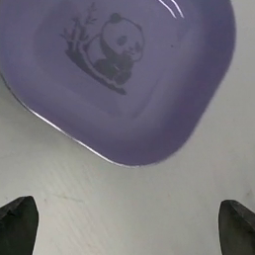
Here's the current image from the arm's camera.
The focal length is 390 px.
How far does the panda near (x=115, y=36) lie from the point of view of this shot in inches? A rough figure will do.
I'd say 11in.
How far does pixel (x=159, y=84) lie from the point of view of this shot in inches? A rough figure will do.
I'd say 11in.
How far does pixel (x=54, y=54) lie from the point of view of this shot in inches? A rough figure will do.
I'd say 10in.
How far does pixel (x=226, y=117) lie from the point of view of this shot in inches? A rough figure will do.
I'd say 13in.
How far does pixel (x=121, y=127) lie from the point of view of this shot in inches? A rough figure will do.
I'd say 11in.
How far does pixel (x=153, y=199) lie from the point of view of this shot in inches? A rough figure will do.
I'd say 12in.
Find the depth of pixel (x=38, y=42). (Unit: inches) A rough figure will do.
Close to 10in.
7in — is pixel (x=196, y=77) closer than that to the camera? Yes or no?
No
